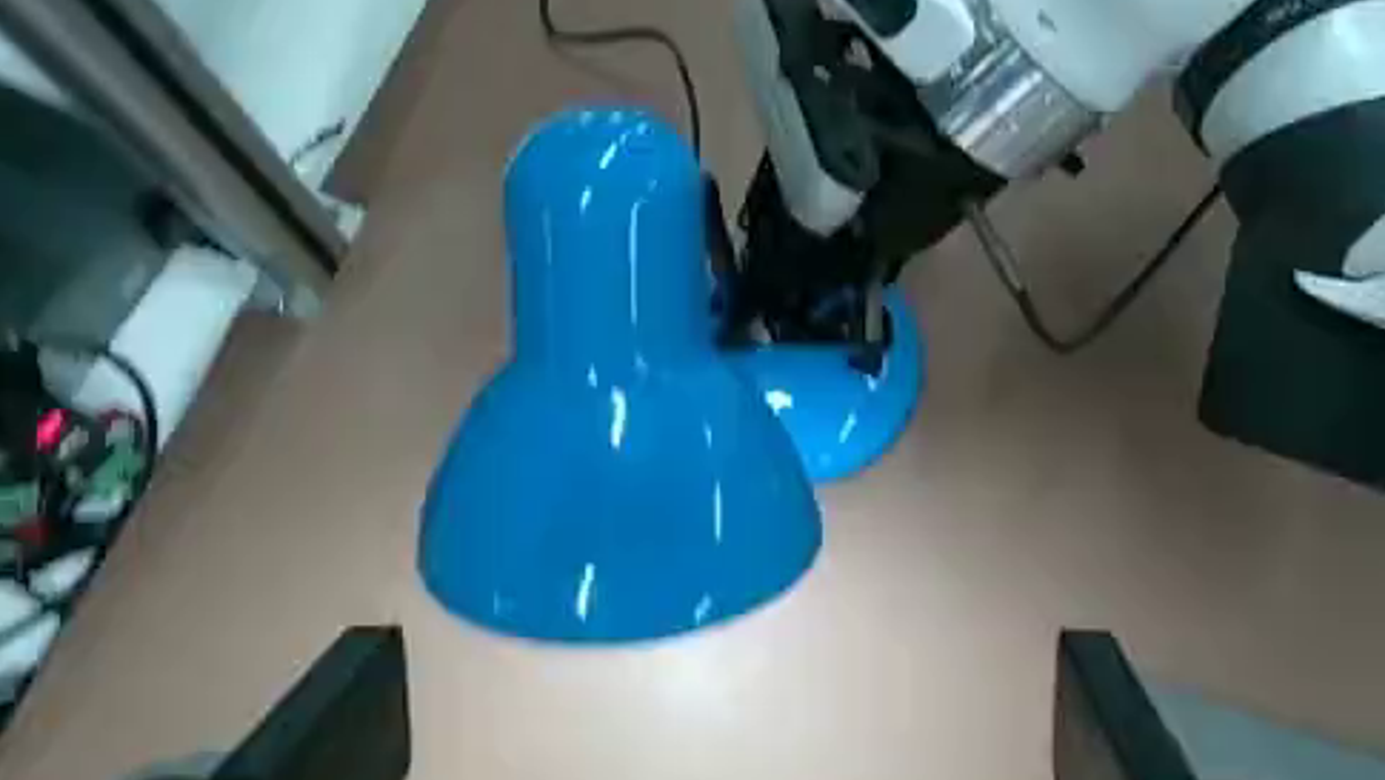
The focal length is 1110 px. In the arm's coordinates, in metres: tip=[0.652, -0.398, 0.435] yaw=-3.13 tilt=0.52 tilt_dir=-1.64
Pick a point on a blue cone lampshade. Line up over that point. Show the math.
Blue cone lampshade: at (615, 415)
Where the gripper would land: (755, 714)
Gap right in the picture ~ -0.036 m
Gap up in the picture ~ 0.066 m
Picture right, in the arm's axes = (cos(yaw), sin(yaw)) = (cos(-3.13), sin(-3.13)) = (-1.000, -0.012)
Picture up, in the arm's axes = (-sin(yaw), cos(yaw)) = (0.012, -1.000)
Move = gap right * picture right + gap up * picture up = -0.036 * (-1.000, -0.012) + 0.066 * (0.012, -1.000) = (0.037, -0.066) m
Target = tip + move = (0.652, -0.398) + (0.037, -0.066) = (0.689, -0.464) m
Length of the move = sqrt(0.037**2 + (-0.066)**2) = 0.076 m
Lined up before the move (within 0.02 m)? 0.076 >= 0.02, so no
